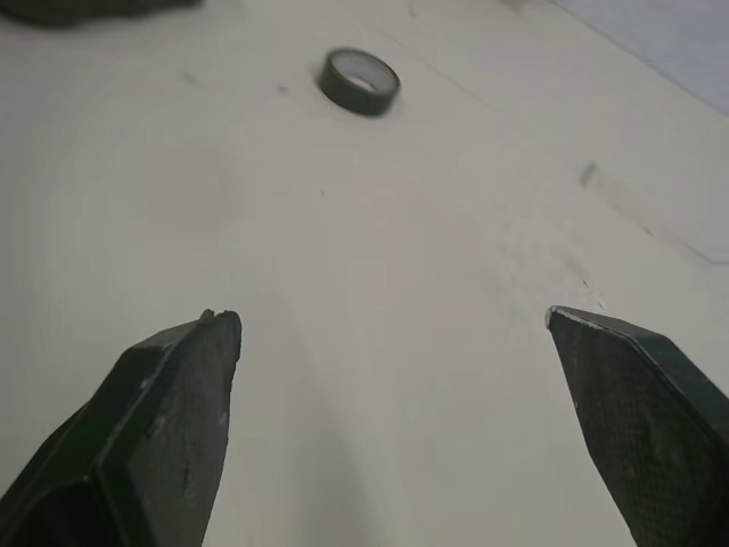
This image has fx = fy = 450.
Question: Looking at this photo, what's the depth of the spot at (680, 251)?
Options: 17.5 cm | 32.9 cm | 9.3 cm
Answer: 32.9 cm

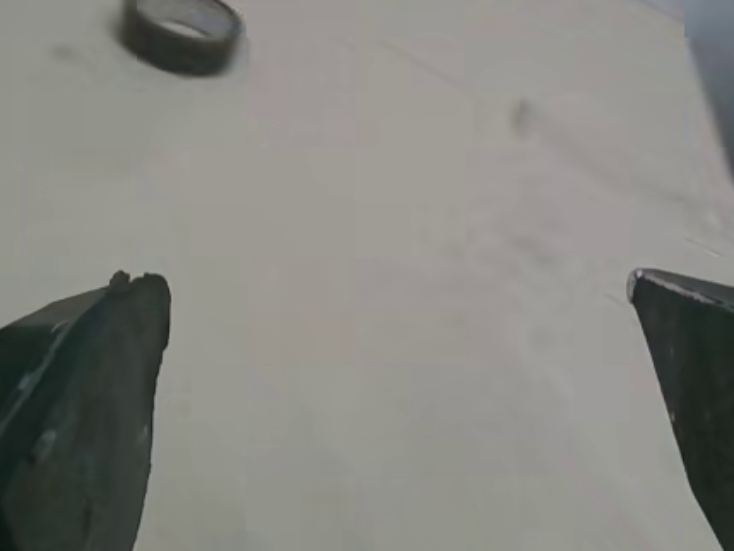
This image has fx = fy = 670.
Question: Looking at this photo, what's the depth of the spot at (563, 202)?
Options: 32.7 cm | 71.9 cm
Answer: 32.7 cm

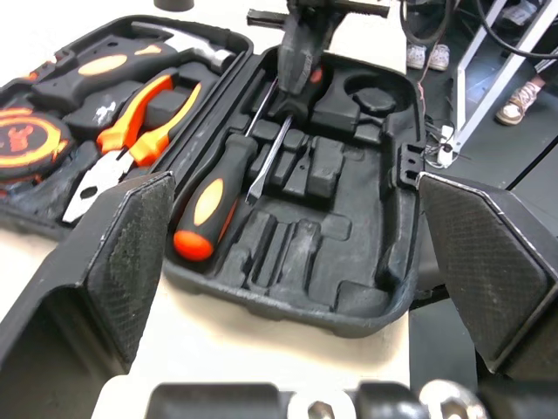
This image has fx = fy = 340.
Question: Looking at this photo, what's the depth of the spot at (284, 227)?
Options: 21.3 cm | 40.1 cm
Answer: 21.3 cm

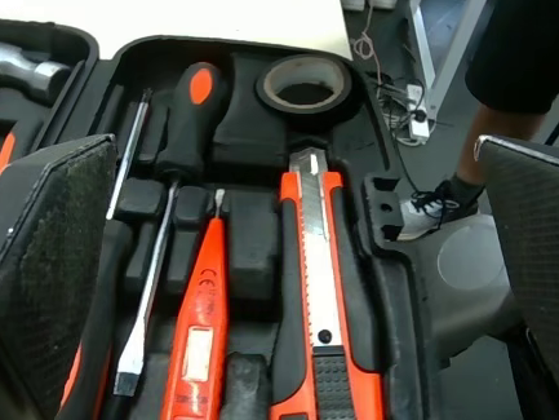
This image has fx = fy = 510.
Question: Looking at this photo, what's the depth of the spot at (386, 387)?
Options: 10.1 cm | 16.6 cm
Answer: 16.6 cm

